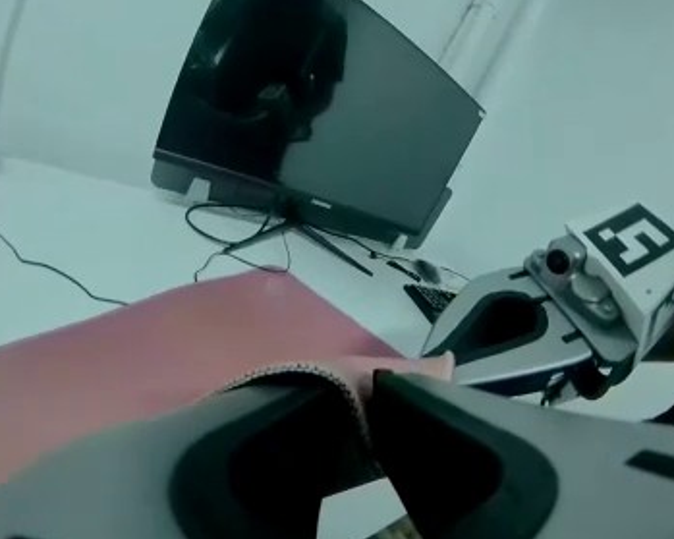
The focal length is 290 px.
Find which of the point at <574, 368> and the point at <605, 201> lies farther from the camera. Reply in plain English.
The point at <605, 201> is further away.
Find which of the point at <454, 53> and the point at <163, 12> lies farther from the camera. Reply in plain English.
The point at <454, 53> is further away.
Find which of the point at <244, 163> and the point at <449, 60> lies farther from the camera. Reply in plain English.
The point at <449, 60> is further away.
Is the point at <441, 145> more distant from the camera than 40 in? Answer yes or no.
no
